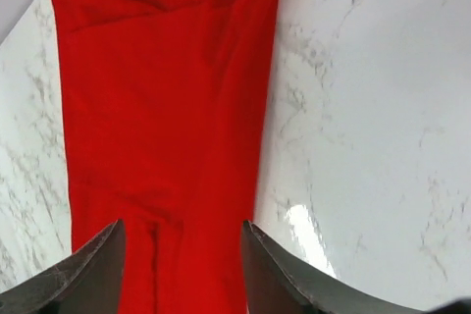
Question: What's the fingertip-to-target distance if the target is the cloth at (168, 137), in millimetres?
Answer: 197 millimetres away.

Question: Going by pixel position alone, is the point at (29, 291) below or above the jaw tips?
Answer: In the picture, the point at (29, 291) is below the jaw tips.

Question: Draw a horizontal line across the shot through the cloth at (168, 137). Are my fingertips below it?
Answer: Yes.

